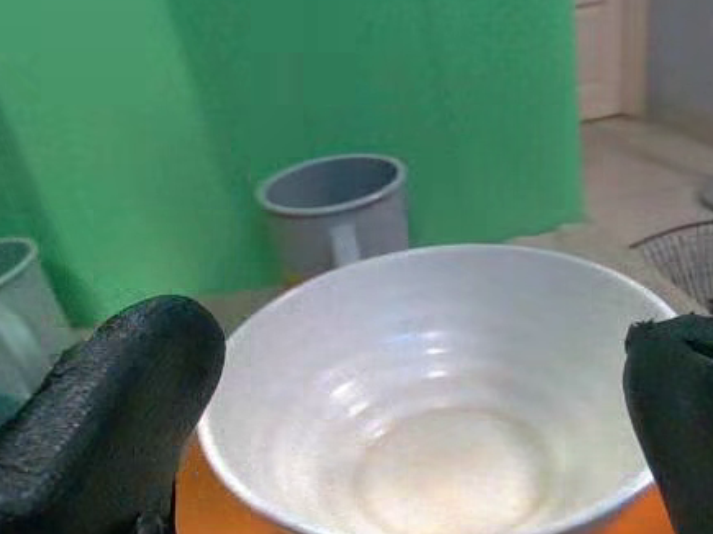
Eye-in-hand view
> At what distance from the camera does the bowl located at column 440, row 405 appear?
27.3 cm.
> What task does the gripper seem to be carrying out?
Grasping a bowl
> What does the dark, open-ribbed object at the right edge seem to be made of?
Thin wire, probably metal
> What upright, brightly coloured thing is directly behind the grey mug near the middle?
A green panel
